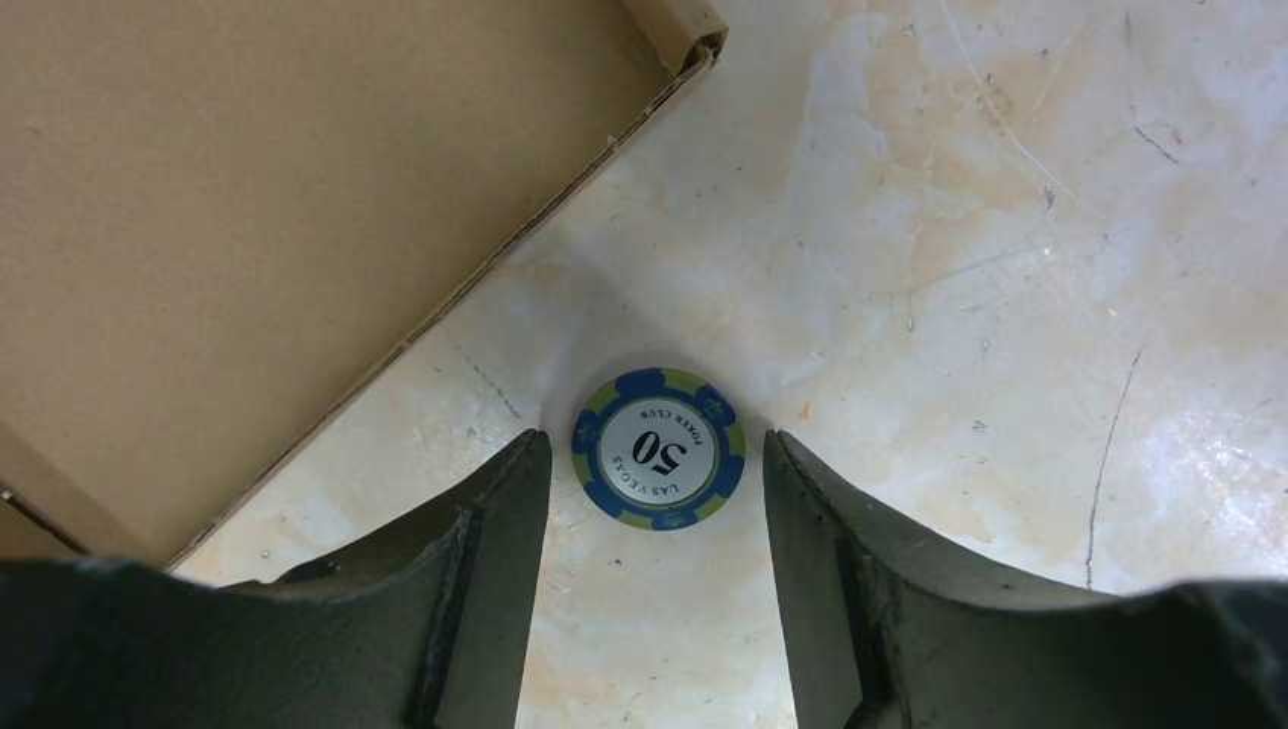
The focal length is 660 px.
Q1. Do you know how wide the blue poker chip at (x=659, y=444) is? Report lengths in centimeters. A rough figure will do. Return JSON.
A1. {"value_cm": 4}

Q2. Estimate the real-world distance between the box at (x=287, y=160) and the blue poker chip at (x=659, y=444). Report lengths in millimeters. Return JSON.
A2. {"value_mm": 101}

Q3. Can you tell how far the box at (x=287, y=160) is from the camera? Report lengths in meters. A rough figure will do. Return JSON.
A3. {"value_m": 0.14}

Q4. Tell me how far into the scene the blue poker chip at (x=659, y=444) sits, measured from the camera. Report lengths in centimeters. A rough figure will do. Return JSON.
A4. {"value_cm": 15}

